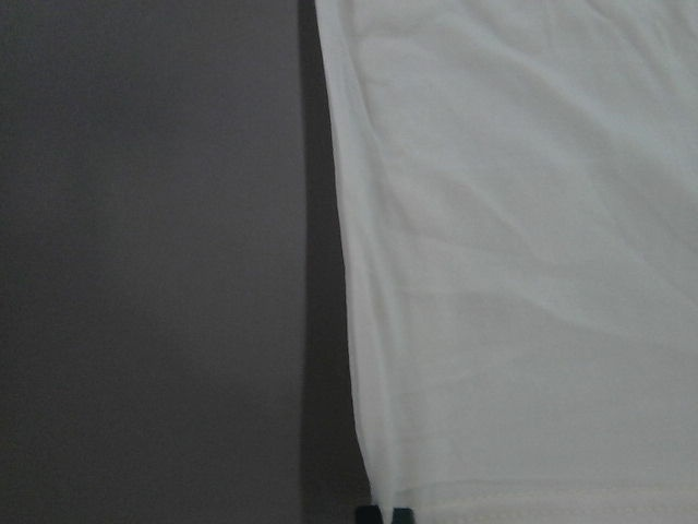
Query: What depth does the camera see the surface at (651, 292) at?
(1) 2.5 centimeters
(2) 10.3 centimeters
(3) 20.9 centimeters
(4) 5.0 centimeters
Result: (3)
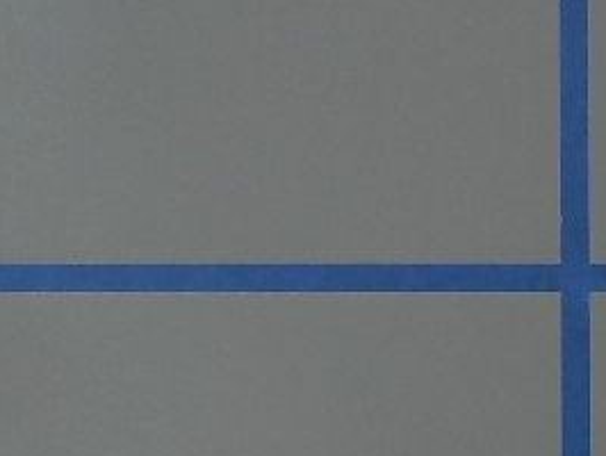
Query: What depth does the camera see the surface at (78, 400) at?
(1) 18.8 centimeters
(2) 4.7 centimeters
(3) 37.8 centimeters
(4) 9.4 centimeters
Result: (3)
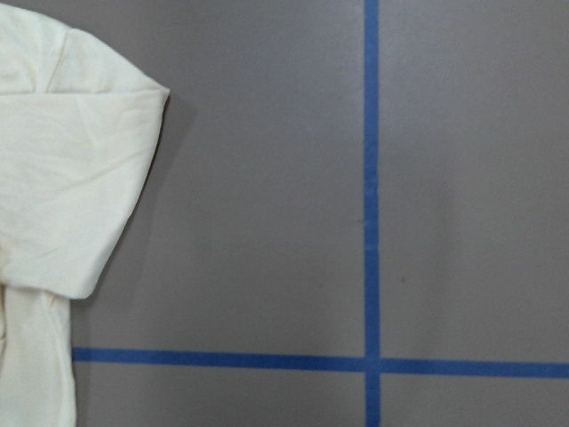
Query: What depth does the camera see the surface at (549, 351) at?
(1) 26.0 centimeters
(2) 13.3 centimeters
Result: (1)
